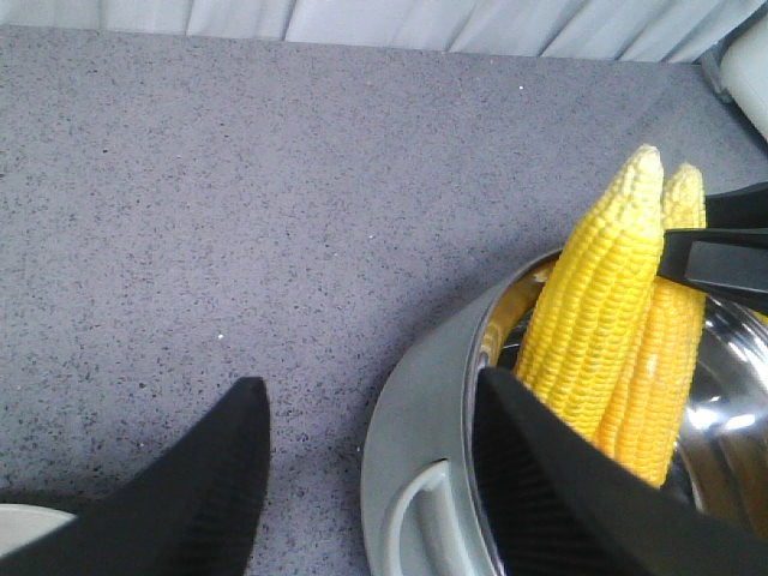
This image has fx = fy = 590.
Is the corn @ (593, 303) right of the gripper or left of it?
I'd say right.
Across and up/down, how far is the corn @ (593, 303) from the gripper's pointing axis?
You'd move 4.0 inches to the right and 1.8 inches down.
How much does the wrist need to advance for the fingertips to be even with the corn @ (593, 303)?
It's 5.5 inches.
